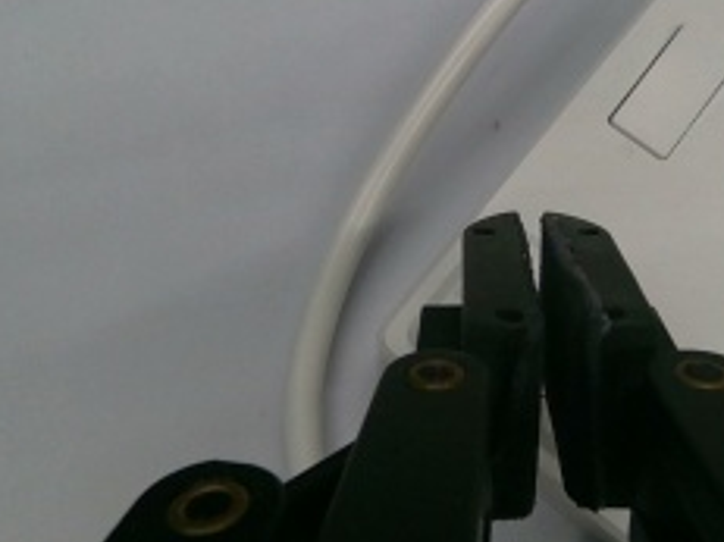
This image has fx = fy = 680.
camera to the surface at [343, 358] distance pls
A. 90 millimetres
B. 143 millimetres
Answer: B
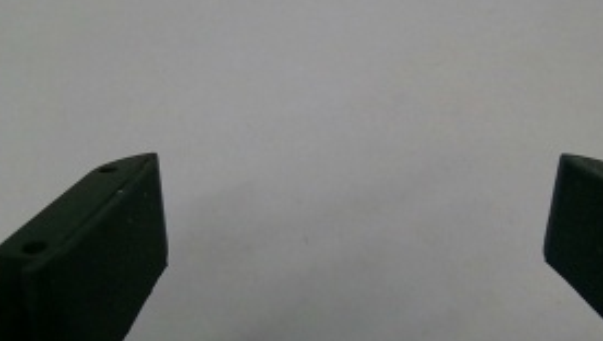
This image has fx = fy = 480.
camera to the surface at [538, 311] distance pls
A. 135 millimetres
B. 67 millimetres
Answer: A
